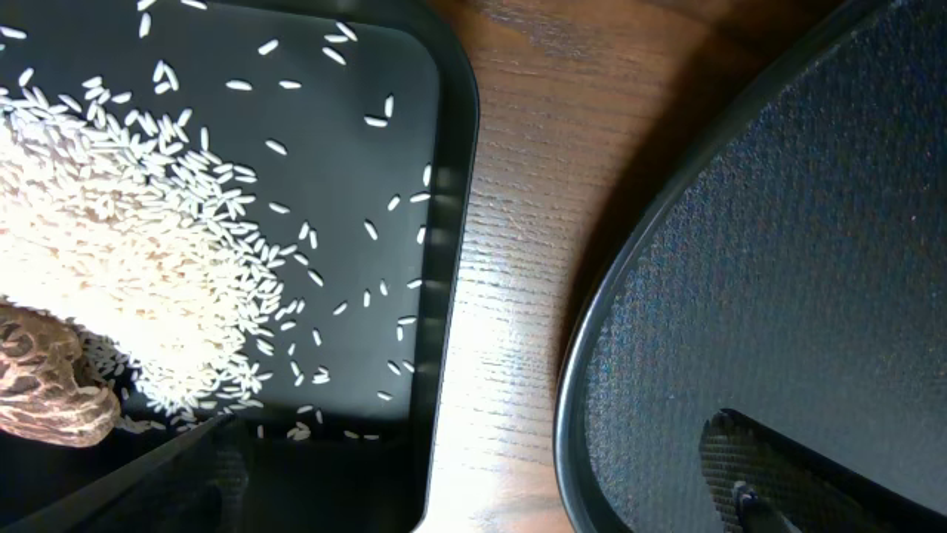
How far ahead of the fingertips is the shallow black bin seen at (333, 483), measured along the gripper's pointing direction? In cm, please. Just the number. 6.6
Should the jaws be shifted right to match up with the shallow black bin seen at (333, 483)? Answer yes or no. No.
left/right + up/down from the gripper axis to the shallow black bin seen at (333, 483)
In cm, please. left: 5.8 / down: 9.3
